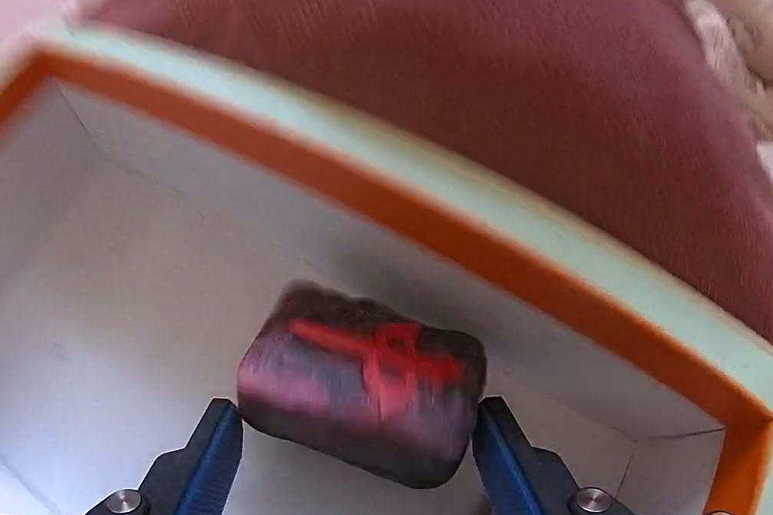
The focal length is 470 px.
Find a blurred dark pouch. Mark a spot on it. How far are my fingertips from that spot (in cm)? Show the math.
Where the fingertips would meet: at (360, 417), depth ~ 12.9 cm
Blurred dark pouch: at (363, 393), depth ~ 9.9 cm
Forward = object depth - fingertip depth = 9.9 - 12.9 = -3.0 cm
Right of the fingertips ~ 0.0 cm
Down from the fingertips ~ -1.4 cm
Distance = sqrt(forward**2 + right**2 + down**2) = sqrt((-3.0)**2 + 0.0**2 + (-1.4)**2) = 3.3 cm
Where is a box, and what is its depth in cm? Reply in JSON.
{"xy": [356, 194], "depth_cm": 11.3}
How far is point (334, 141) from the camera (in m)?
0.106
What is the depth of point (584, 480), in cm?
13.7
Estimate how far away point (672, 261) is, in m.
0.163
